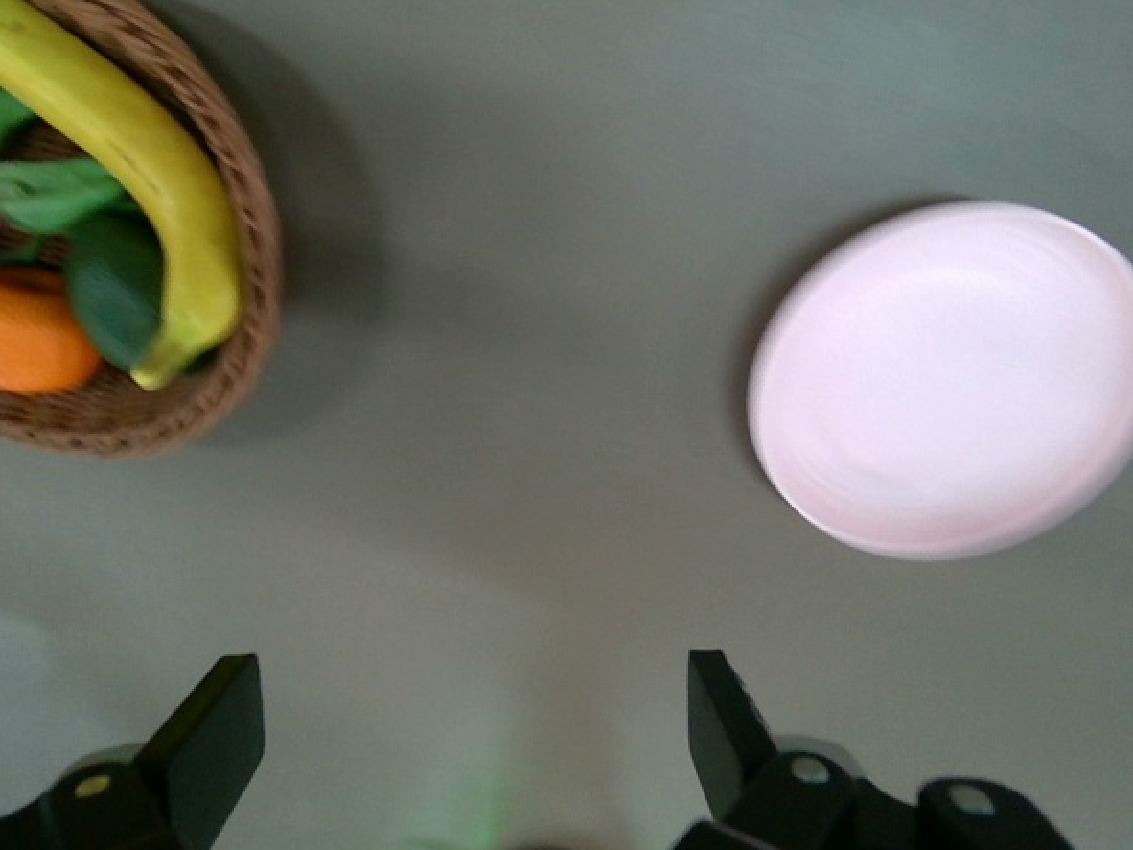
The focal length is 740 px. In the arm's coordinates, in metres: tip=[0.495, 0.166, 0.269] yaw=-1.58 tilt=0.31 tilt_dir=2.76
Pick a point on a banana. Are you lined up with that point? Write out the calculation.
Banana: pixel (23, 48)
Going straight down, the gripper lands at: (554, 314)
Offset right in the picture ≈ -0.225 m
Offset up in the picture ≈ 0.135 m
Picture right, in the arm's axes = (cos(yaw), sin(yaw)) = (cos(-1.58), sin(-1.58)) = (-0.009, -1.000)
Picture up, in the arm's axes = (-sin(yaw), cos(yaw)) = (1.000, -0.009)
Move = offset right * picture right + offset up * picture up = -0.225 * (-0.009, -1.000) + 0.135 * (1.000, -0.009) = (0.137, 0.224) m
New position = tip + move = (0.495, 0.166) + (0.137, 0.224) = (0.632, 0.390) m
Distance to move = sqrt(0.137^2 + 0.224^2) = 0.263 m
Lined up (within 0.02 m)? 0.263 >= 0.02, so no
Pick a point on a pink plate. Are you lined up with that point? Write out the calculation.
Pink plate: pixel (944, 375)
Going straight down, the gripper lands at: (554, 314)
Offset right in the picture ≈ 0.210 m
Offset up in the picture ≈ -0.027 m
Picture right, in the arm's axes = (cos(yaw), sin(yaw)) = (cos(-1.58), sin(-1.58)) = (-0.009, -1.000)
Picture up, in the arm's axes = (-sin(yaw), cos(yaw)) = (1.000, -0.009)
Move = offset right * picture right + offset up * picture up = 0.210 * (-0.009, -1.000) + (-0.027) * (1.000, -0.009) = (-0.029, -0.210) m
New position = tip + move = (0.495, 0.166) + (-0.029, -0.210) = (0.466, -0.044) m
Distance to move = sqrt((-0.029)^2 + (-0.210)^2) = 0.212 m
Lined up (within 0.02 m)? 0.212 >= 0.02, so no
